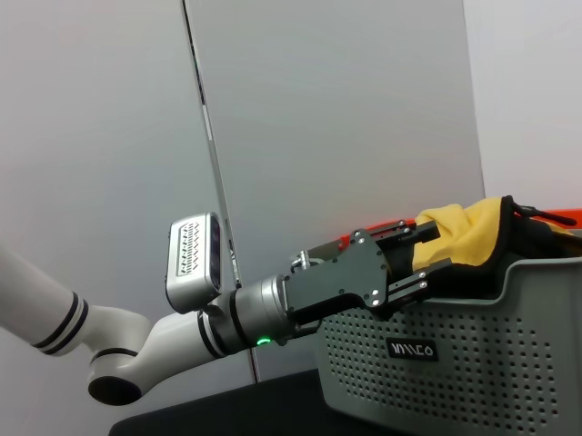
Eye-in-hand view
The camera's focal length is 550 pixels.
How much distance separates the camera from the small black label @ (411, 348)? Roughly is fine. Approx. 53 centimeters
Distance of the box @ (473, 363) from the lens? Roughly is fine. Approx. 49 centimeters
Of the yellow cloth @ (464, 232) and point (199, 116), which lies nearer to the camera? The yellow cloth @ (464, 232)
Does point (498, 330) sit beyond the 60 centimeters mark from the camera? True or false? False
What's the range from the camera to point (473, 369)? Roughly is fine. Approx. 49 centimeters
